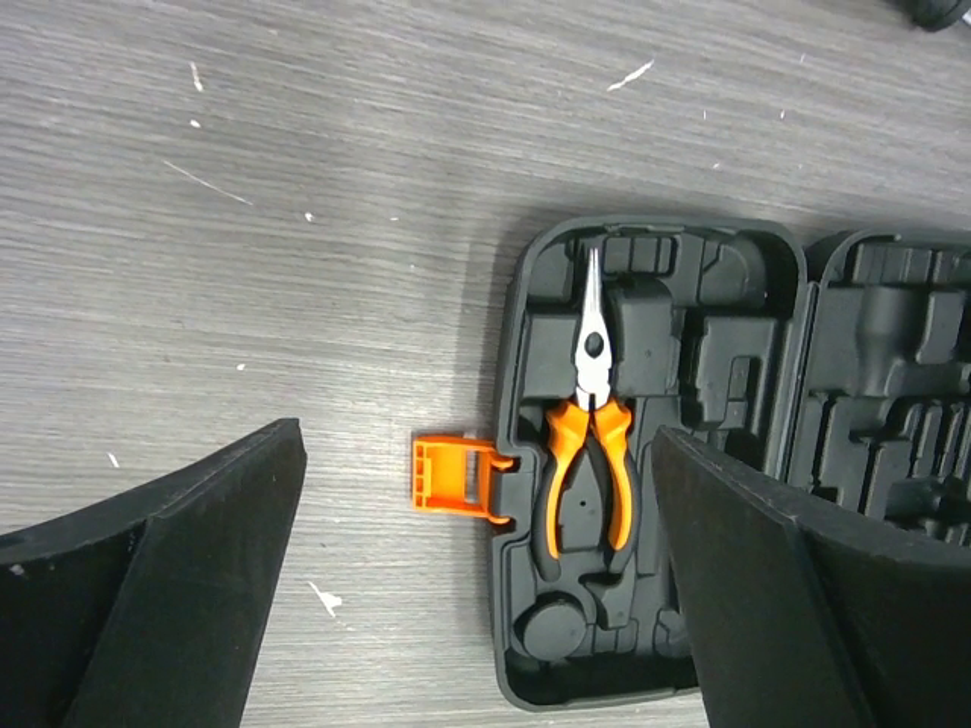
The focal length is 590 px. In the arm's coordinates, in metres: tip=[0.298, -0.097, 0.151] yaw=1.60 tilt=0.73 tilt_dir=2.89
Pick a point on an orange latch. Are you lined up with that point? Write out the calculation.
Orange latch: pixel (440, 455)
Spot straight below the gripper: (407, 350)
Gap right in the picture ≈ 0.016 m
Gap up in the picture ≈ -0.051 m
Picture right, in the arm's axes = (cos(yaw), sin(yaw)) = (cos(1.60), sin(1.60)) = (-0.029, 1.000)
Picture up, in the arm's axes = (-sin(yaw), cos(yaw)) = (-1.000, -0.029)
Move = gap right × picture right + gap up × picture up = 0.016 × (-0.029, 1.000) + (-0.051) × (-1.000, -0.029) = (0.051, 0.017) m
New position = tip + move = (0.298, -0.097) + (0.051, 0.017) = (0.349, -0.080) m
Length of the move = √(0.051² + 0.017²) = 0.054 m
Lined up (within 0.02 m)? 0.054 ≥ 0.02, so no
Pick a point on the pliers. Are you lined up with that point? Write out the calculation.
Pliers: pixel (568, 420)
Spot straight below the gripper: (407, 350)
Gap right in the picture ≈ 0.071 m
Gap up in the picture ≈ -0.031 m
Picture right, in the arm's axes = (cos(yaw), sin(yaw)) = (cos(1.60), sin(1.60)) = (-0.029, 1.000)
Picture up, in the arm's axes = (-sin(yaw), cos(yaw)) = (-1.000, -0.029)
Move = gap right × picture right + gap up × picture up = 0.071 × (-0.029, 1.000) + (-0.031) × (-1.000, -0.029) = (0.029, 0.072) m
New position = tip + move = (0.298, -0.097) + (0.029, 0.072) = (0.327, -0.025) m
Length of the move = √(0.029² + 0.072²) = 0.078 m
Lined up (within 0.02 m)? 0.078 ≥ 0.02, so no
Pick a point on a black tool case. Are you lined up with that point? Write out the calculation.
Black tool case: pixel (817, 364)
Spot straight below the gripper: (407, 350)
Gap right in the picture ≈ 0.213 m
Gap up in the picture ≈ -0.010 m
Picture right, in the arm's axes = (cos(yaw), sin(yaw)) = (cos(1.60), sin(1.60)) = (-0.029, 1.000)
Picture up, in the arm's axes = (-sin(yaw), cos(yaw)) = (-1.000, -0.029)
Move = gap right × picture right + gap up × picture up = 0.213 × (-0.029, 1.000) + (-0.010) × (-1.000, -0.029) = (0.004, 0.213) m
New position = tip + move = (0.298, -0.097) + (0.004, 0.213) = (0.302, 0.116) m
Length of the move = √(0.004² + 0.213²) = 0.213 m
Lined up (within 0.02 m)? 0.213 ≥ 0.02, so no
